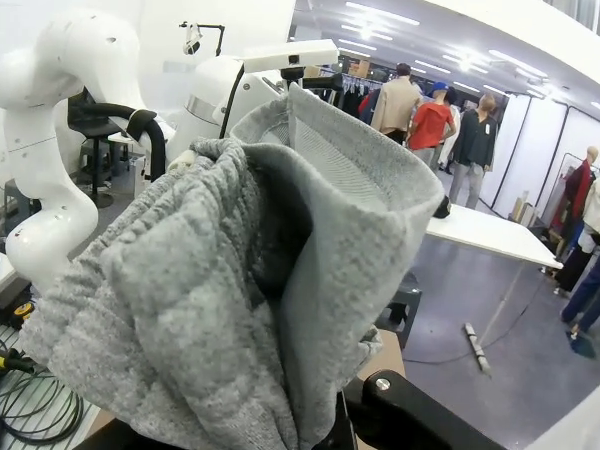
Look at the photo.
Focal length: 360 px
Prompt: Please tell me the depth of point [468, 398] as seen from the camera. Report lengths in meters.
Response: Around 1.779 m

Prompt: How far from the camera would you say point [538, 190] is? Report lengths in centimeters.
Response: Around 441.8 cm

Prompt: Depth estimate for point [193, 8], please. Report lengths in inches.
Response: Around 132.8 in

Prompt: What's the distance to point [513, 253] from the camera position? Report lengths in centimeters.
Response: Around 164.8 cm

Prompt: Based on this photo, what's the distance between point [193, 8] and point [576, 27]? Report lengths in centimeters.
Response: Around 440.3 cm

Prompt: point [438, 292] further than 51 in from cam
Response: Yes

